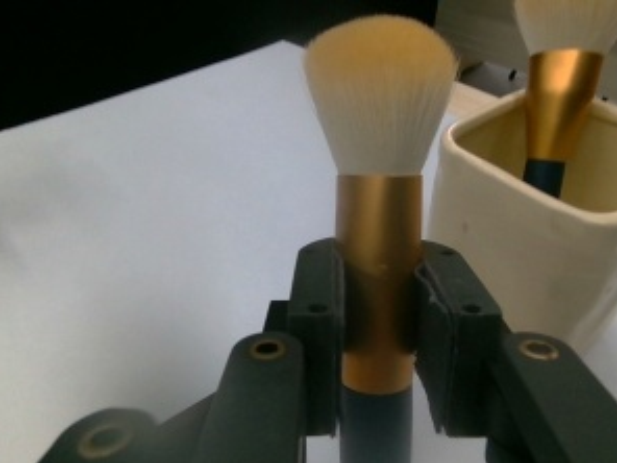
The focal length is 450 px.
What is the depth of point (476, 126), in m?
0.198
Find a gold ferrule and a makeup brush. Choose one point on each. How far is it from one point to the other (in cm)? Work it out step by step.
Gold ferrule: pixel (380, 199), depth ≈ 8.5 cm
Makeup brush: pixel (570, 28), depth ≈ 18.2 cm
Difference in the image plane ≈ 11.8 cm
Depth difference = 18.2 - 8.5 = 9.7 cm
Total distance = √(difference in the image plane² + depth difference²) = √(11.8² + 9.7²) = 15.3 cm
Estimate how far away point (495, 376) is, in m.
0.069
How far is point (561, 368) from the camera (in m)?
0.064
